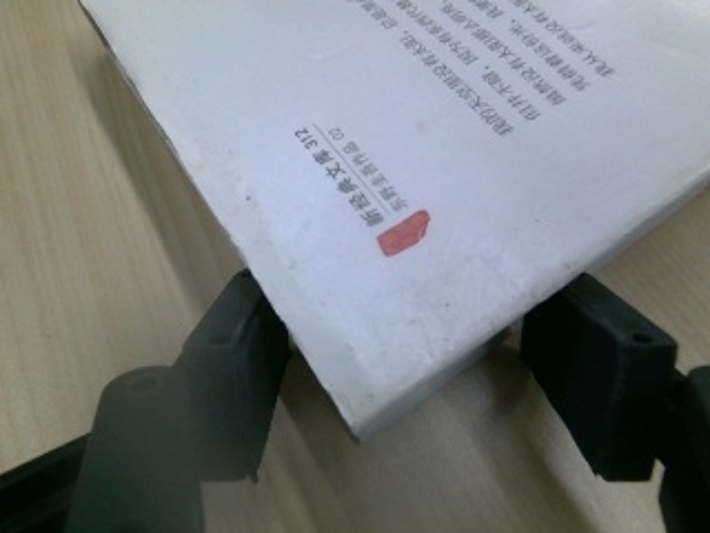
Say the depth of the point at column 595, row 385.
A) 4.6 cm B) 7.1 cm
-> B)
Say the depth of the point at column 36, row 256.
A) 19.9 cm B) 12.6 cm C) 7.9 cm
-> B)
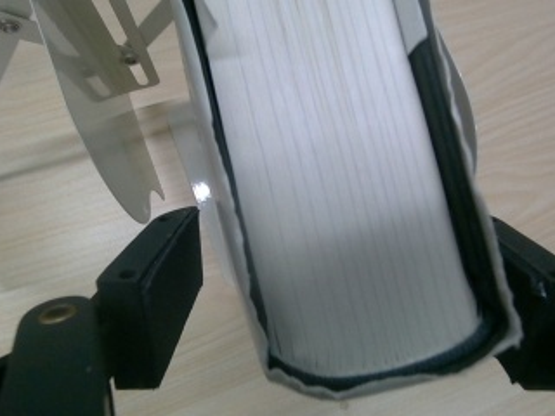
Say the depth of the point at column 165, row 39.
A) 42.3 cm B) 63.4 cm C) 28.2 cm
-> C)
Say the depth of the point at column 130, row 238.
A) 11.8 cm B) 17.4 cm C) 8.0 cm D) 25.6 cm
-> D)
